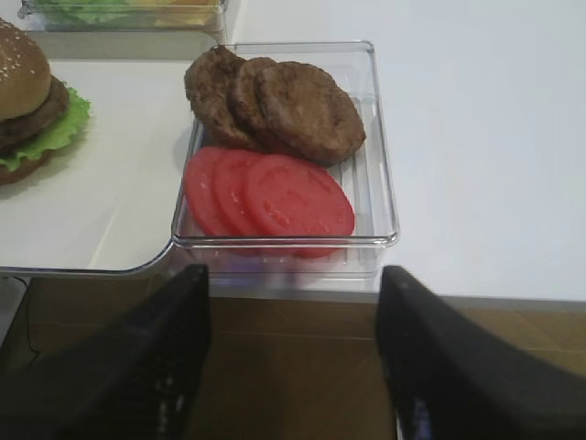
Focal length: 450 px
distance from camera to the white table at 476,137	35.9 centimeters
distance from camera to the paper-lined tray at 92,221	32.6 centimeters
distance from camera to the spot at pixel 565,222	31.2 centimeters
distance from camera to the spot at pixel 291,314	109.5 centimeters
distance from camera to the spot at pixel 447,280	28.9 centimeters
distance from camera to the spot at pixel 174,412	9.1 centimeters
